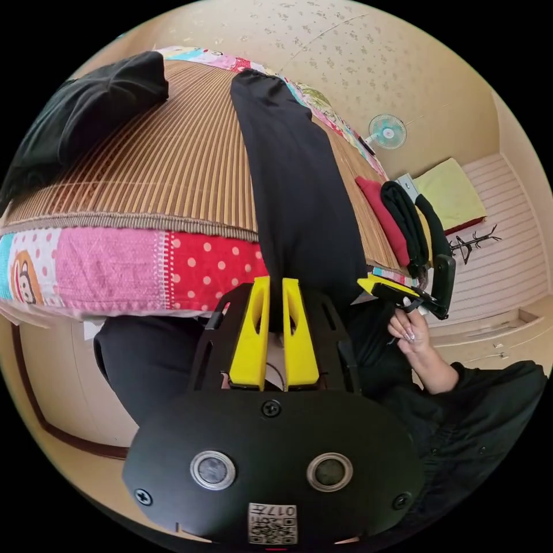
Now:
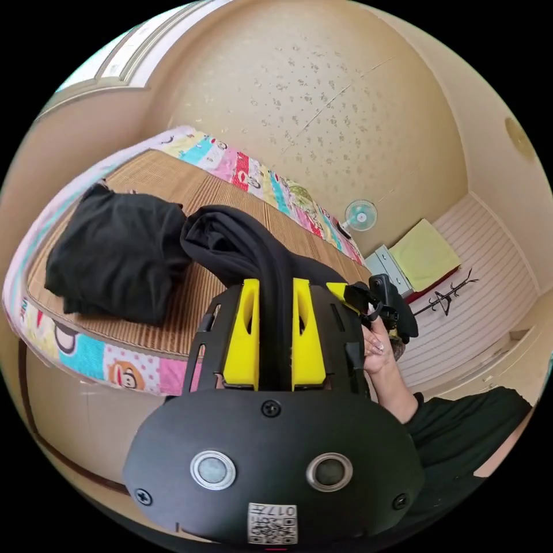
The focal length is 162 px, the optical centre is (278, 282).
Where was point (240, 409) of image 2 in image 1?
on the gripper
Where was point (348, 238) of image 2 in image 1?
[372, 154]
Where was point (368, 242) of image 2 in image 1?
[392, 167]
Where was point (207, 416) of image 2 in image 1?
on the gripper
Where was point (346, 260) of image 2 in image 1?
[373, 171]
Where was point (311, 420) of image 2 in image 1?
on the gripper
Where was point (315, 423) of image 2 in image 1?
on the gripper
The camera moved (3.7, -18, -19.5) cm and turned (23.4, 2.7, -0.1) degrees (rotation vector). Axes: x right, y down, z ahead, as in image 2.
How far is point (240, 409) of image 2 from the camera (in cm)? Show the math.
In image 1: it moves with the camera, so can't triangulate
Estimated depth ≈ 4.5 cm
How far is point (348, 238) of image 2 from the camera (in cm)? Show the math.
In image 1: (372, 154)
Lens distortion: too large to triangulate
Estimated depth ≈ 189.0 cm
